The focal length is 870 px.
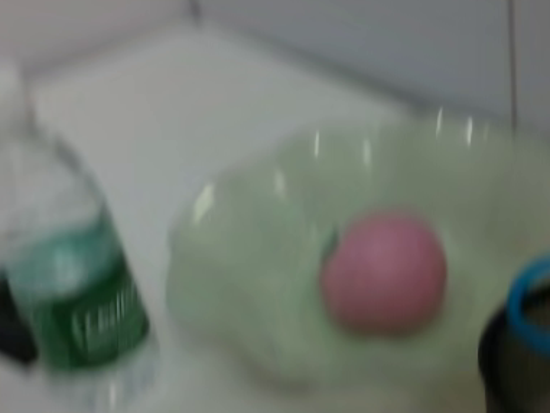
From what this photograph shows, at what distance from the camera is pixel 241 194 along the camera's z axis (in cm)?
50.7

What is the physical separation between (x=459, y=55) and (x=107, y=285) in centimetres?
31.2

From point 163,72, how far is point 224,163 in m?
0.20

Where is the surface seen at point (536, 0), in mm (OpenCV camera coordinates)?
(152, -119, 519)

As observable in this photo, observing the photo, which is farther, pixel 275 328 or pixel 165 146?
pixel 165 146

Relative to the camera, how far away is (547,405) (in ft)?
1.01

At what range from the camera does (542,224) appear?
0.45 meters

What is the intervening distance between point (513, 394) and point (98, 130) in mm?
500

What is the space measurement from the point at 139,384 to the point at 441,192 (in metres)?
0.20

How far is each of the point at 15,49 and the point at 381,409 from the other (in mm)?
578

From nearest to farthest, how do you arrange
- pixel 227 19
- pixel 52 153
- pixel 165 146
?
pixel 52 153 → pixel 165 146 → pixel 227 19

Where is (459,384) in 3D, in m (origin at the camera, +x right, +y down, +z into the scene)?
(0.087, 0.084, 0.410)

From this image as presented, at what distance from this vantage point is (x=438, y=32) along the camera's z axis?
0.61m

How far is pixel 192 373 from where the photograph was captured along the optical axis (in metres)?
0.45

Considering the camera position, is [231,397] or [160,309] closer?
[231,397]

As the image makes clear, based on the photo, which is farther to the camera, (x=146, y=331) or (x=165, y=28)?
(x=165, y=28)

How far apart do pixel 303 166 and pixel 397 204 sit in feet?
0.20

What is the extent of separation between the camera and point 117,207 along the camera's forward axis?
614mm

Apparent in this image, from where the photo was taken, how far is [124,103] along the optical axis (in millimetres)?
763

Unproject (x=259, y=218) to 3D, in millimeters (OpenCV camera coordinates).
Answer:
(-9, 7, 508)

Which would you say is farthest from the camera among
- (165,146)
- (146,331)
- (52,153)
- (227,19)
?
(227,19)

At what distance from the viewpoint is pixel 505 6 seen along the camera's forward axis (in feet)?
1.78

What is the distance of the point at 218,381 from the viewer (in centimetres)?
44.3
